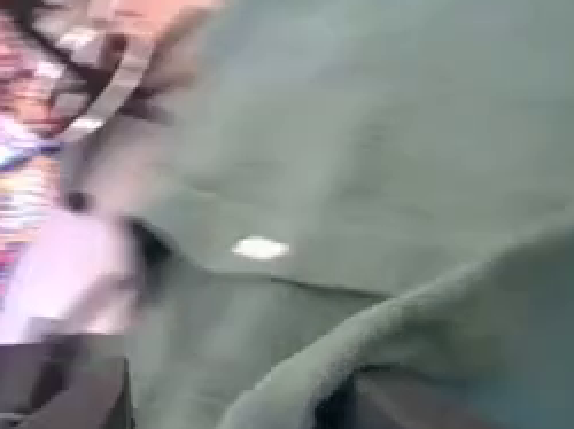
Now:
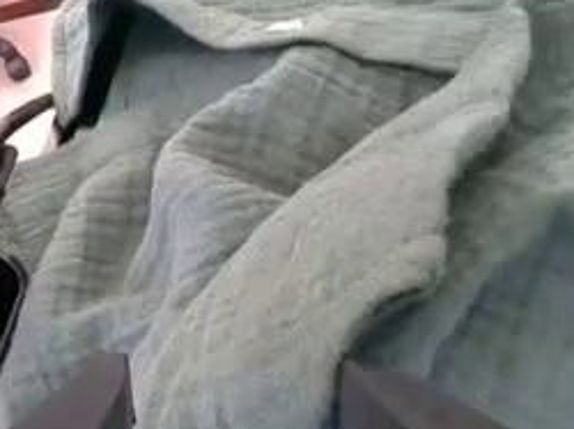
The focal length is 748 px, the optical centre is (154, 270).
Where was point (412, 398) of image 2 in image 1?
on the gripper
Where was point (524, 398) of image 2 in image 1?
out of view
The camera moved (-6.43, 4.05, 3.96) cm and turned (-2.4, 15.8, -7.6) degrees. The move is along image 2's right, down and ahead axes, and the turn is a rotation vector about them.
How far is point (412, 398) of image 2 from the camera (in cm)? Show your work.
In image 1: it moves with the camera, so can't triangulate
Depth by eye: about 8.6 cm
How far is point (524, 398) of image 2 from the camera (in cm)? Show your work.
In image 1: out of view, so can't triangulate
Depth by eye: about 13.0 cm
